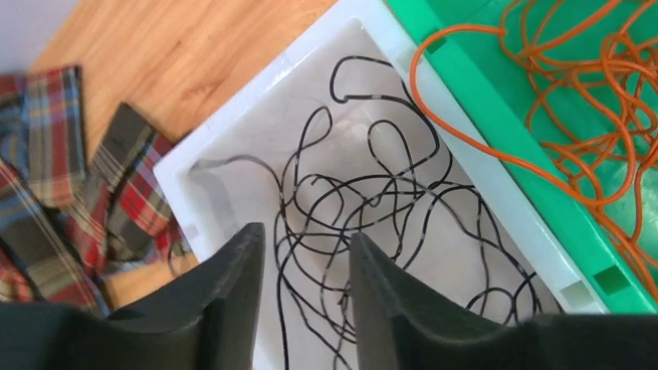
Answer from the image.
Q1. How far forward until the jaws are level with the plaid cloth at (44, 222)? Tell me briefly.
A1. Something like 9.5 cm.

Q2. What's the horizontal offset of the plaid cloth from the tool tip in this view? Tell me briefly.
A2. Probably 19.3 cm to the left.

